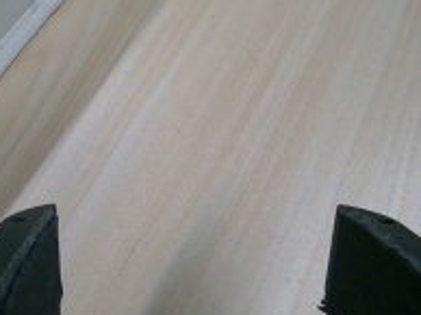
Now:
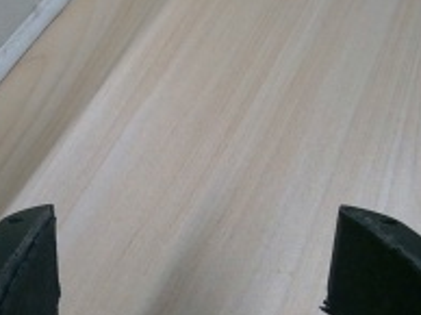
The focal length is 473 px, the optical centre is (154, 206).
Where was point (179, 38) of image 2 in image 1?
[182, 33]
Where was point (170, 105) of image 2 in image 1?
[174, 104]
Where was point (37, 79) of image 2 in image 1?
[35, 77]
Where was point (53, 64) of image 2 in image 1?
[51, 61]
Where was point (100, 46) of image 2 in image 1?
[101, 43]
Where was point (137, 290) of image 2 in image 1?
[141, 299]
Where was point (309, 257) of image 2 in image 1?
[319, 264]
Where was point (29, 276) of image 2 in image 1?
on the gripper
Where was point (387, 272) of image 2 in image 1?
on the gripper
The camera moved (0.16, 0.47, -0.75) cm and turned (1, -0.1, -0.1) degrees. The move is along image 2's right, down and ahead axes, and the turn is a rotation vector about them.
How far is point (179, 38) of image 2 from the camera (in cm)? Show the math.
Match in image 1: (182, 33)
Lens distortion: small
With the camera's turn undone = (182, 33) rotated by (-1, 0.1, 0.1) degrees = (183, 42)
Shift in x = 183 − 179 = 4 px, too small to triangulate
Estimated depth ≈ 21.4 cm
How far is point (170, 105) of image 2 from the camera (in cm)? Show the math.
Match in image 1: (174, 104)
Lens distortion: small
With the camera's turn undone = (174, 104) rotated by (-1, 0.1, 0.1) degrees = (175, 113)
Shift in y = 113 − 105 = 8 px, too small to triangulate
Estimated depth ≈ 19.9 cm
